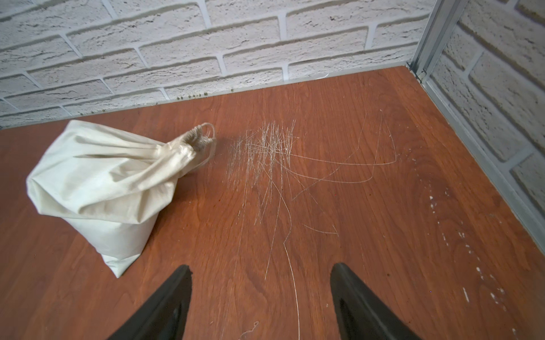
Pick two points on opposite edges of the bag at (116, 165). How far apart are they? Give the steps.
Real size ≈ 14.8 cm
Edge pixels: (65, 128), (168, 203)
Size in pixels = √((168 - 65)² + (203 - 128)²) = 127 px
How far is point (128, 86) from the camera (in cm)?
48.4
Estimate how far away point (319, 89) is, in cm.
39.2
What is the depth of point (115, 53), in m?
0.42
